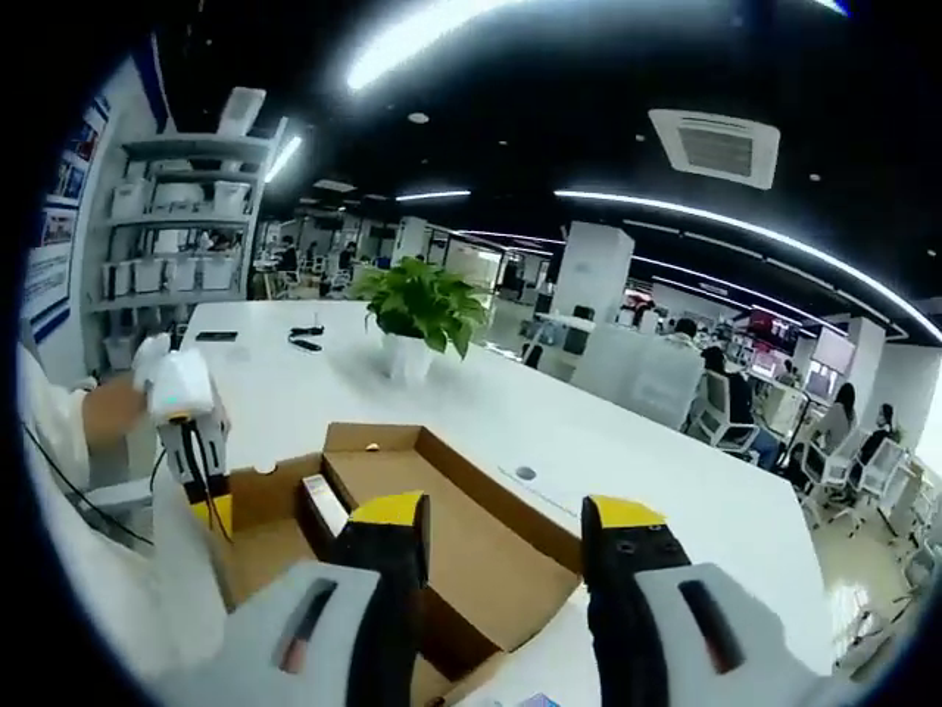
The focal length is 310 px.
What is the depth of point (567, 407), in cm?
89.2
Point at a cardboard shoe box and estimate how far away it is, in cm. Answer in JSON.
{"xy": [505, 566], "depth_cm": 25.3}
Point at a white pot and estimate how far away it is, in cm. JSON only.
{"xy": [406, 357], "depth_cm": 77.2}
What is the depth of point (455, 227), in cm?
511.4
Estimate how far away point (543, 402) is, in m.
0.881
